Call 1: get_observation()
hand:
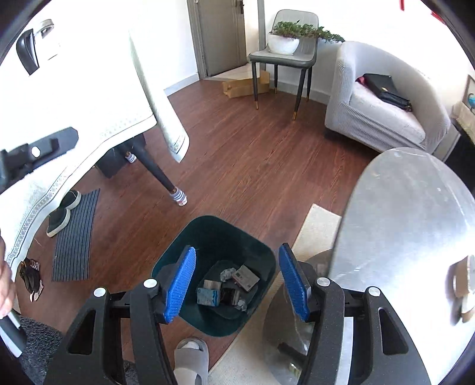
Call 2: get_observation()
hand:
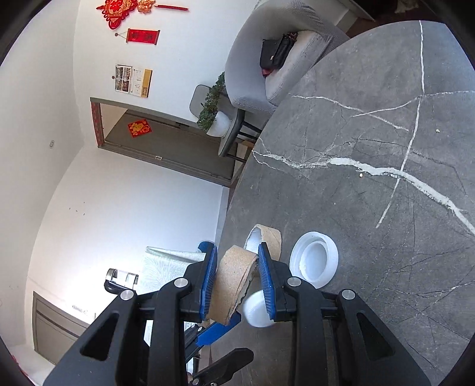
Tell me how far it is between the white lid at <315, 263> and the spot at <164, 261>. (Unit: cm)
Taking depth into account, the white lid at <315, 263> and the spot at <164, 261> are 72.3 centimetres apart.
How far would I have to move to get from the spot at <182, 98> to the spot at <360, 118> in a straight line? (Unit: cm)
The 3D distance between the spot at <182, 98> and the spot at <360, 118> comes to 174.6 centimetres.
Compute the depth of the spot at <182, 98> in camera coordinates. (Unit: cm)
The camera sees the spot at <182, 98> at a depth of 147.5 centimetres.
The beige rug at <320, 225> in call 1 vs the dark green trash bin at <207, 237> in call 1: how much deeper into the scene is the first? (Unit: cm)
Taking the dark green trash bin at <207, 237> in call 1 as the reference, the beige rug at <320, 225> in call 1 is farther away by 19.2 centimetres.
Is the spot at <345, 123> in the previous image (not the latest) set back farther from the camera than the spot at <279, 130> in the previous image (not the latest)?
No.
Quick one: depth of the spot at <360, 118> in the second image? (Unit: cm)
From the lens, the spot at <360, 118> in the second image is about 10.6 centimetres away.
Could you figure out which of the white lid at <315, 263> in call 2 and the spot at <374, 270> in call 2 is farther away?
Of the white lid at <315, 263> in call 2 and the spot at <374, 270> in call 2, the one sitting further away is the white lid at <315, 263> in call 2.
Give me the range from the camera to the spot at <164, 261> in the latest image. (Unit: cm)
The z-distance from the camera to the spot at <164, 261> in the latest image is 70.2 centimetres.
